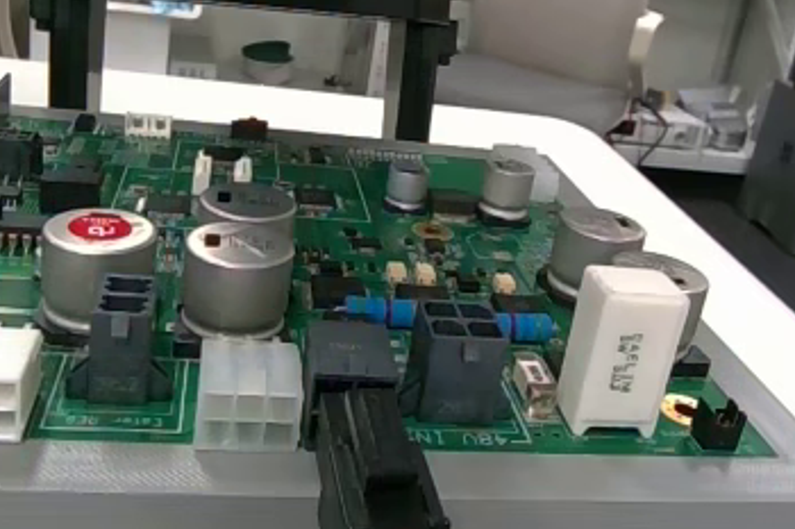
Width across the white block near (623, 343), please. (in centimetres) Just the number. 1.6
What length does the white block near (623, 343) have, in centimetres? Just the number. 2.5
